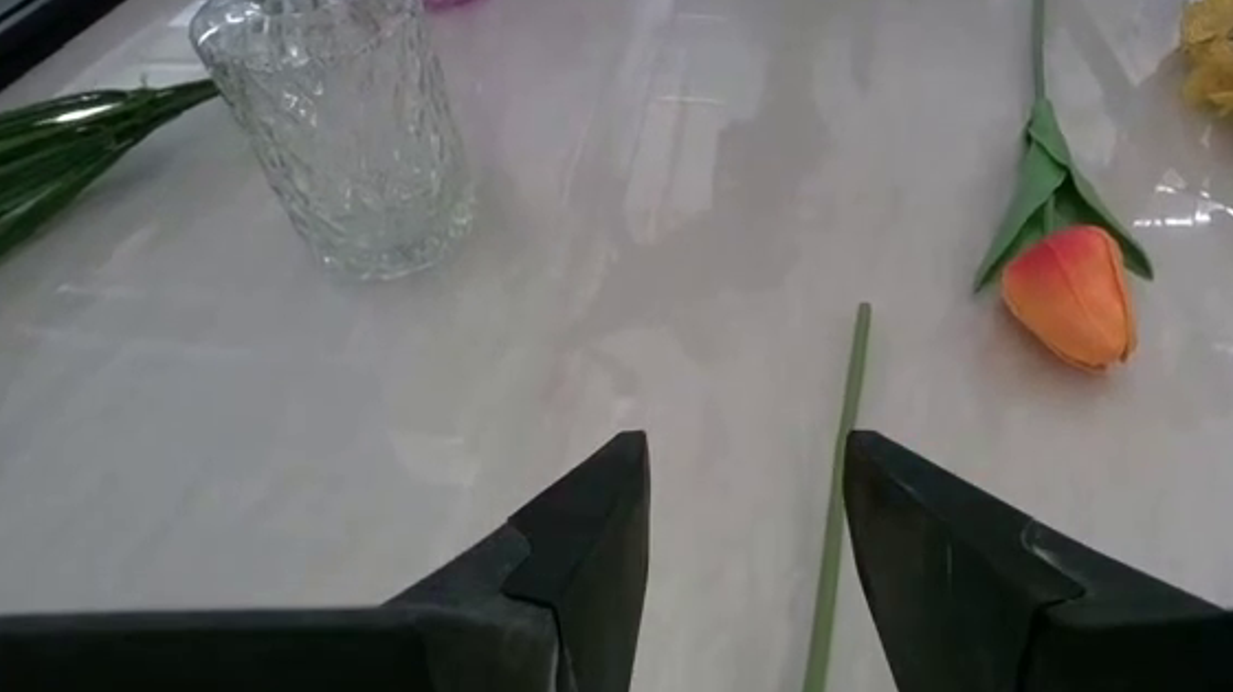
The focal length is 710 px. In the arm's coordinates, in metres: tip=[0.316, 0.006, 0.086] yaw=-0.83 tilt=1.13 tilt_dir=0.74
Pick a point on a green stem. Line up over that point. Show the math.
Green stem: pixel (823, 620)
Where the gripper would land: (722, 668)
Offset right in the image ≈ 0.025 m
Offset up in the image ≈ 0.011 m
Image right, in the arm's axes = (cos(yaw), sin(yaw)) = (cos(-0.83), sin(-0.83)) = (0.675, -0.738)
Image up, in the arm's axes = (-sin(yaw), cos(yaw)) = (0.738, 0.675)
Move = offset right * image right + offset up * image up = 0.025 * (0.675, -0.738) + 0.011 * (0.738, 0.675) = (0.025, -0.011) m
New position = tip + move = (0.316, 0.006) + (0.025, -0.011) = (0.341, -0.005) m
Length of the move = sqrt(0.025^2 + (-0.011)^2) = 0.027 m
Lined up before moving (within 0.02 m)? 0.027 >= 0.02, so no
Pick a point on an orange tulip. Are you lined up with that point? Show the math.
Orange tulip: pixel (1062, 280)
Where the gripper would land: (722, 668)
Offset right in the image ≈ 0.103 m
Offset up in the image ≈ 0.097 m
Image right, in the arm's axes = (cos(yaw), sin(yaw)) = (cos(-0.83), sin(-0.83)) = (0.675, -0.738)
Image up, in the arm's axes = (-sin(yaw), cos(yaw)) = (0.738, 0.675)
Move = offset right * image right + offset up * image up = 0.103 * (0.675, -0.738) + 0.097 * (0.738, 0.675) = (0.141, -0.011) m
New position = tip + move = (0.316, 0.006) + (0.141, -0.011) = (0.457, -0.005) m
Length of the move = sqrt(0.141^2 + (-0.011)^2) = 0.141 m
Lined up (within 0.02 m)? 0.141 >= 0.02, so no
